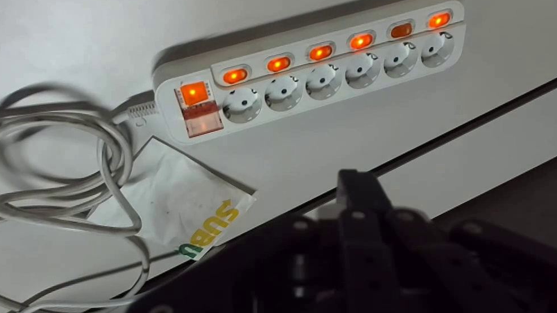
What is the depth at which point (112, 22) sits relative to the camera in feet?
1.163

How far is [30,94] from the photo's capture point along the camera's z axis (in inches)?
14.52

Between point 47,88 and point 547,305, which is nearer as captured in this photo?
point 547,305

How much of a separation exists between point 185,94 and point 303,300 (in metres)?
0.287

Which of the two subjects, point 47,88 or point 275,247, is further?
point 47,88

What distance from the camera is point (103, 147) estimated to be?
0.412m

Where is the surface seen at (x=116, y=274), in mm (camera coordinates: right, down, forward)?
(-205, 149, 530)

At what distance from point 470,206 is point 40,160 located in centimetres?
62.7

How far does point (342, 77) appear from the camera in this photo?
0.413 metres

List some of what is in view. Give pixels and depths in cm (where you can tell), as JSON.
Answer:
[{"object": "large end switch", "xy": [194, 92], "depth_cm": 37.9}, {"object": "clear reddish cover", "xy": [202, 120]}]

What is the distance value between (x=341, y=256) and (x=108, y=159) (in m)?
0.379

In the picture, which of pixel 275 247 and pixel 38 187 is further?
pixel 38 187

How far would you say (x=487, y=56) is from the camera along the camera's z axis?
505 mm

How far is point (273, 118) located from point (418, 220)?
0.978 ft

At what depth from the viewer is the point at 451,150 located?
1.936ft

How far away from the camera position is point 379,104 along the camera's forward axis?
49.9 centimetres

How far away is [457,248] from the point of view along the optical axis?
0.336 ft

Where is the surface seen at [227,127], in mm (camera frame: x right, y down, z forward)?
(-50, -28, 406)
